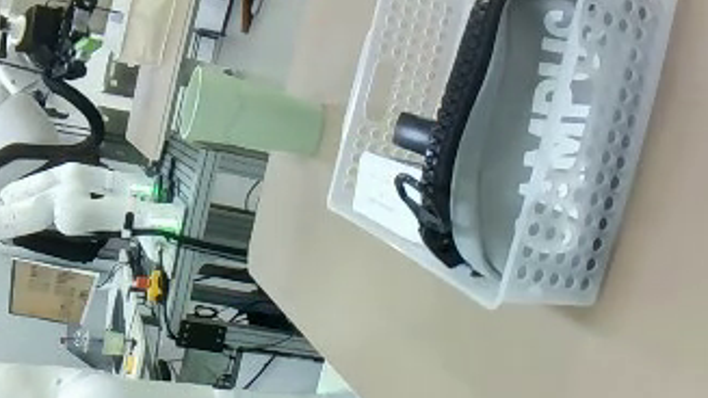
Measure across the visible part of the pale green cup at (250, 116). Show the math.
True size ≈ 8.3 cm
Edge pixels: (246, 150), (255, 82)
Size in the image = √((255 − 246)² + (150 − 82)²) = 69 px
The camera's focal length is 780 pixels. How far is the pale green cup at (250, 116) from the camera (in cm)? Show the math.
Distance from the camera = focal length × true size ÷ size in the image = 780 × 8.3 ÷ 69 = 93.8 cm
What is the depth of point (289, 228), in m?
0.996
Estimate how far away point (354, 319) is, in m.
0.758
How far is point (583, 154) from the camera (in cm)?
40.5
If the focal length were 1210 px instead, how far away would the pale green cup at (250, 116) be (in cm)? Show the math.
Distance from the camera = focal length × true size ÷ size in the image = 1210 × 8.3 ÷ 69 = 145.6 cm
